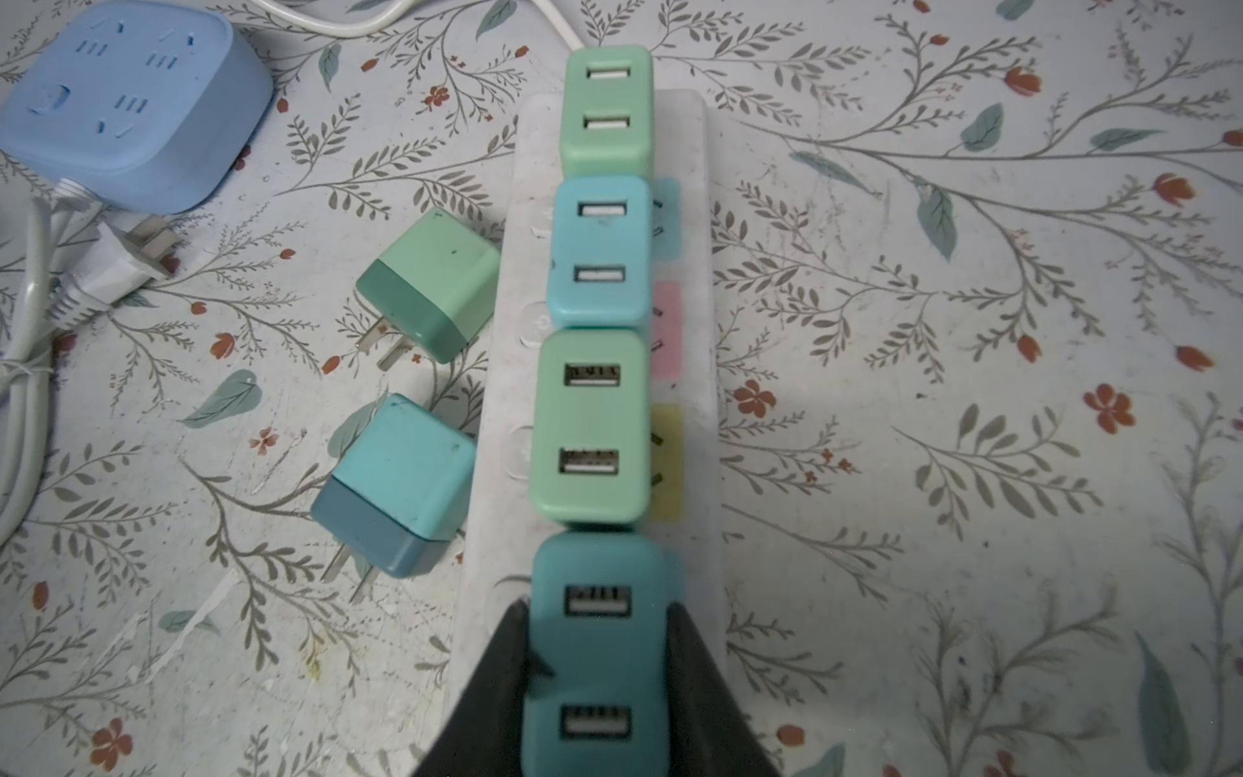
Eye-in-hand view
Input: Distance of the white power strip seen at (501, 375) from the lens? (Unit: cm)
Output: Roughly 14.8cm.
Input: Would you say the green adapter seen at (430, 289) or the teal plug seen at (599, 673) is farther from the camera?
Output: I'd go with the green adapter.
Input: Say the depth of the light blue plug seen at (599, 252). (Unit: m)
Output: It's roughly 0.107m from the lens.
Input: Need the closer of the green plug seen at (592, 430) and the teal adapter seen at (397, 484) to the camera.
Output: The nearer one is the green plug.
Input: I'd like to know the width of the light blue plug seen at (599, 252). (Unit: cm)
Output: Around 2.5cm, I'd say.
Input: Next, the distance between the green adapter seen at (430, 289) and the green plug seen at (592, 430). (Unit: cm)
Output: Estimated: 10.2cm.
